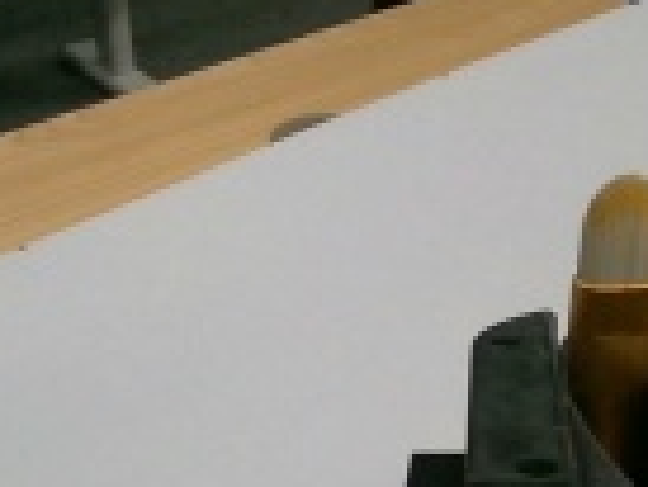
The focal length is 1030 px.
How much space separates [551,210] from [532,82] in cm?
9.7

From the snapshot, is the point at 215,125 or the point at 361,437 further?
the point at 215,125

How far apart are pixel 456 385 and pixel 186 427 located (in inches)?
3.13

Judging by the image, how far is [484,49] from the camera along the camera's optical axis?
1.742ft

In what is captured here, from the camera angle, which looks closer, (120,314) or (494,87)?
(120,314)

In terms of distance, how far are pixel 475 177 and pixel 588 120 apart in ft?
0.237

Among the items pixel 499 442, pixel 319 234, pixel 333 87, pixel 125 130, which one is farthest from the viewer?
pixel 333 87

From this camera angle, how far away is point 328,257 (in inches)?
14.05

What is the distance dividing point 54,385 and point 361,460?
9.1cm

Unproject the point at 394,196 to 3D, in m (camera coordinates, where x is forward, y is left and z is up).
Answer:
(0.387, -0.028, 0.017)

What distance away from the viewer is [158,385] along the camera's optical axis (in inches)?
12.04

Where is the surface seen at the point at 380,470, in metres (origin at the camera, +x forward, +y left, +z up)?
(0.280, -0.016, -0.063)

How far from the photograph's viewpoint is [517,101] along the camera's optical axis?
0.446 metres

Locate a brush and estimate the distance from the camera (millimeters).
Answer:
[621, 295], 96 millimeters

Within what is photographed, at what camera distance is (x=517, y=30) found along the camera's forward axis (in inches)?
21.68

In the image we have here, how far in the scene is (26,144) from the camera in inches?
17.54

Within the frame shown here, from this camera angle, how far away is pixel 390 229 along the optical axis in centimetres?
37.1

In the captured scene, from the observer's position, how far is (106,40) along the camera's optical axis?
1729 mm
